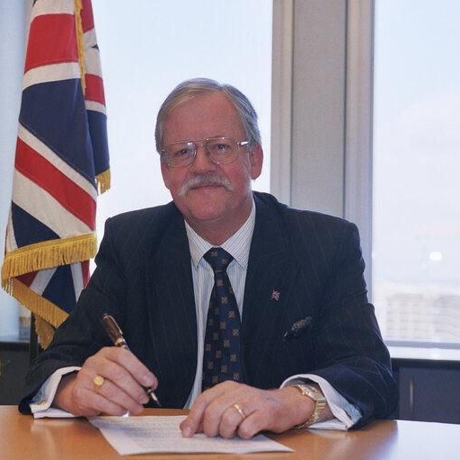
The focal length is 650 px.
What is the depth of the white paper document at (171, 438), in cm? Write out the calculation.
Endpoints: (109, 444), (283, 444)
Physical span ≈ 32.0 cm
Span in the image = 283 - 109 = 174 px
Depth = focal length * physical span / span in the image = 650 * 32.0 / 174 = 119.5 cm
